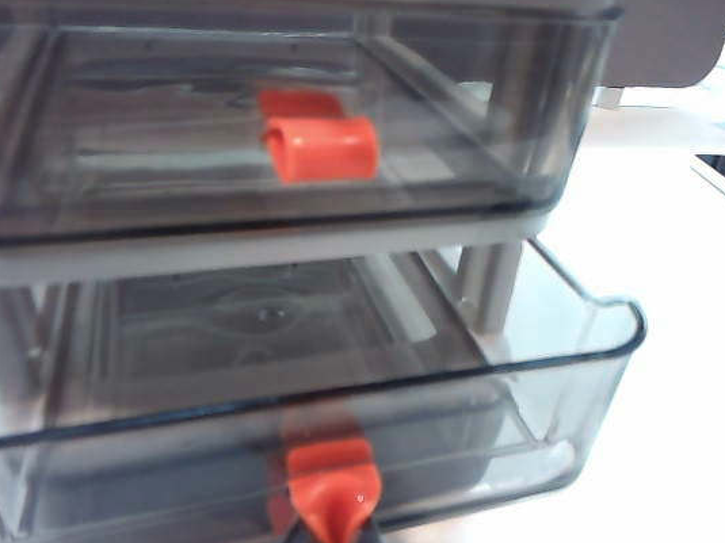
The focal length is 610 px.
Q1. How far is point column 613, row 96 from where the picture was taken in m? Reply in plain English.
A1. The distance from the camera to point column 613, row 96 is 0.583 m.

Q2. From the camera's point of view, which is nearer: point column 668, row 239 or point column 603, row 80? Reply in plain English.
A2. Measured from the camera, the closer of point column 668, row 239 and point column 603, row 80 is point column 668, row 239.

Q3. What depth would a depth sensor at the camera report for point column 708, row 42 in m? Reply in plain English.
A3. In camera coordinates, point column 708, row 42 has a depth of 0.563 m.

